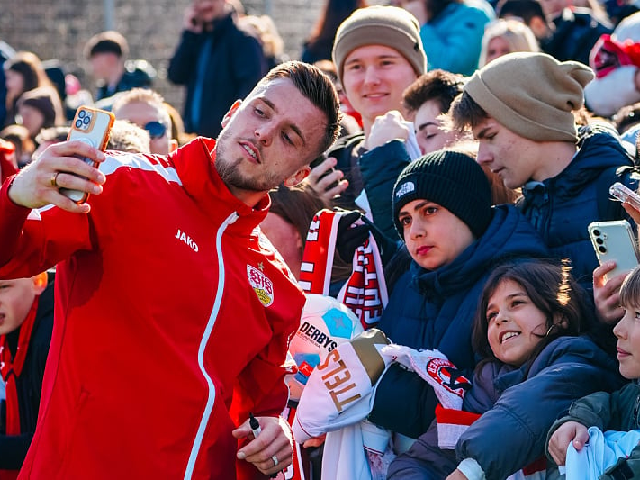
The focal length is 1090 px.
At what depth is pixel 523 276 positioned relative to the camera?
157 inches

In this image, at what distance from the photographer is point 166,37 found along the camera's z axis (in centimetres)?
1478

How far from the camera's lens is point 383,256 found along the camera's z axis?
4.90 metres

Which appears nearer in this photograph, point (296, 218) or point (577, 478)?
point (577, 478)

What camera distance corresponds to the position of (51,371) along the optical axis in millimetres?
3264

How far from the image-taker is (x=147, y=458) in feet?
10.4

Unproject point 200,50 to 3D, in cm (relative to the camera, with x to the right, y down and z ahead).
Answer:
(-96, -152, 871)

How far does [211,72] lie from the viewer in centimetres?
851

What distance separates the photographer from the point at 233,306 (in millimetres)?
3401

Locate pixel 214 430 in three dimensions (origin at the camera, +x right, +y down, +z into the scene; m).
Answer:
(-0.32, 0.59, 3.34)

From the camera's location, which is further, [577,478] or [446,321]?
[446,321]

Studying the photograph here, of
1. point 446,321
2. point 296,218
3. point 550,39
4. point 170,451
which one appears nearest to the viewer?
point 170,451

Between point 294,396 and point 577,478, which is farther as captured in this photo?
point 294,396

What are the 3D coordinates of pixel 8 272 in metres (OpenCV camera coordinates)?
(-0.85, 0.09, 2.95)

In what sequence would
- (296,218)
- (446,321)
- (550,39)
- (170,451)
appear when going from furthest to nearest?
1. (550,39)
2. (296,218)
3. (446,321)
4. (170,451)

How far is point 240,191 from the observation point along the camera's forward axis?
3512 millimetres

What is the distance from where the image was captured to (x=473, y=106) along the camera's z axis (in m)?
4.74

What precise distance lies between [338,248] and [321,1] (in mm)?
10983

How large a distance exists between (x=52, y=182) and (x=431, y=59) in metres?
4.70

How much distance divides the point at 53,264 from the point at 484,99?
7.55 feet

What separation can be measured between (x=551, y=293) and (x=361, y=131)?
2.40m

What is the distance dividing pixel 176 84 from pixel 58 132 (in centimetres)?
230

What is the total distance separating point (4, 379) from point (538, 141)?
8.28 feet
